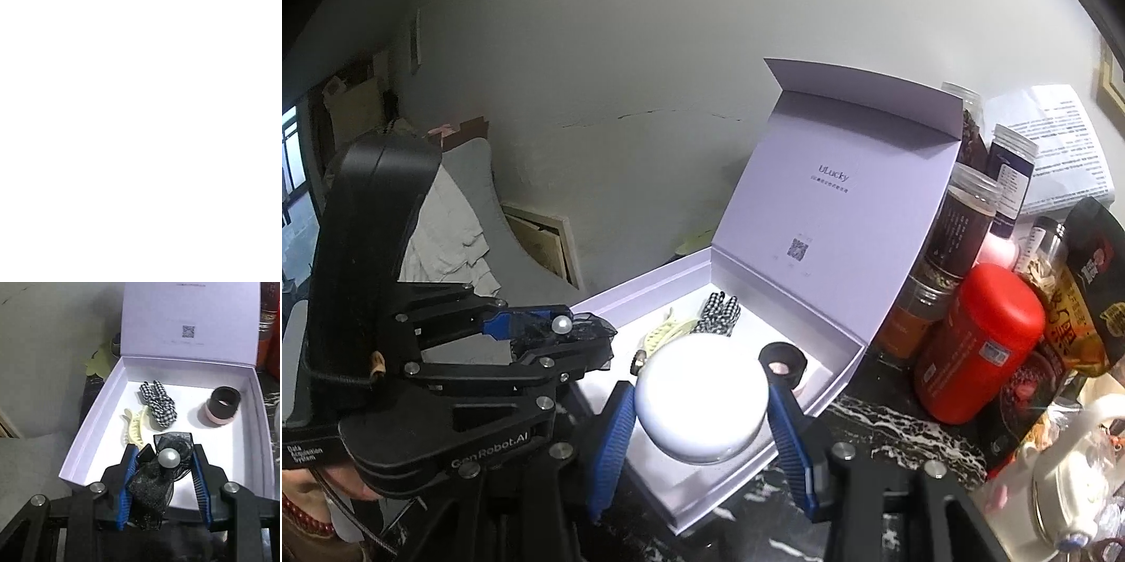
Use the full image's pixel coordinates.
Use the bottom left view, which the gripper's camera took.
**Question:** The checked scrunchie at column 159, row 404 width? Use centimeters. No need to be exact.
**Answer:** Close to 4 centimeters.

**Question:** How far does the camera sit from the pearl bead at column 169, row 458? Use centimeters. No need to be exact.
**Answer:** The depth is 10 centimeters.

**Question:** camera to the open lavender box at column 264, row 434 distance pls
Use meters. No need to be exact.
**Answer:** Maybe 0.22 meters.

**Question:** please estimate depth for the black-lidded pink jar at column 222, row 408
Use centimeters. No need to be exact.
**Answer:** About 26 centimeters from the camera.

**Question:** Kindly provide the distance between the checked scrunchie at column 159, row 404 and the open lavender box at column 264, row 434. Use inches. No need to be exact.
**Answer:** roughly 6 inches

